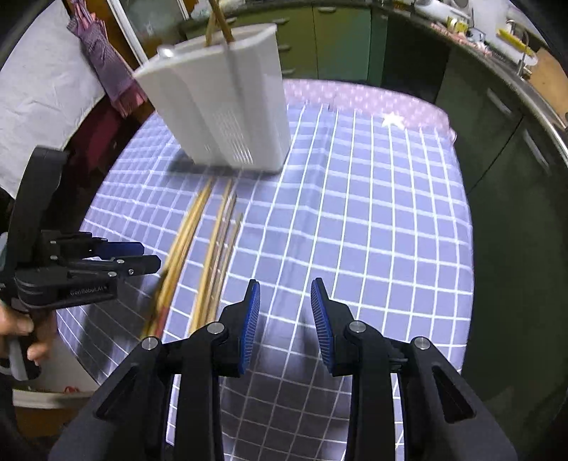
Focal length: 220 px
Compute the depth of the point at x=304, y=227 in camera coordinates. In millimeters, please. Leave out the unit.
216
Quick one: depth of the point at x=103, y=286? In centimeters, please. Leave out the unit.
11.3
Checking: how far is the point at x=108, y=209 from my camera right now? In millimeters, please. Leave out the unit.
281
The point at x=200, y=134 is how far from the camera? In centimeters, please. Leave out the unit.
21.4
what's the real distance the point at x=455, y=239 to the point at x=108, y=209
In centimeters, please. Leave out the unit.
49.1
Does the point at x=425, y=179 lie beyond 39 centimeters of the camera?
no
